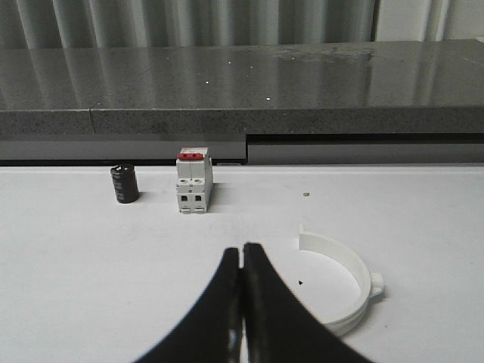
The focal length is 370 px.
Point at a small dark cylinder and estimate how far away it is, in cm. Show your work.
Location: (123, 174)
Edge pixels: (121, 164), (129, 201)
Size in pixels = sqrt((129 - 121)^2 + (201 - 164)^2) = 38 px
Real size: about 5.1 cm
Depth = focal length * real size / size in pixels = 370 * 5.1 / 38 = 49.7 cm
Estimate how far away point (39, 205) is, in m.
0.505
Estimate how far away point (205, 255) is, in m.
0.399
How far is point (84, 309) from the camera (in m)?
0.339
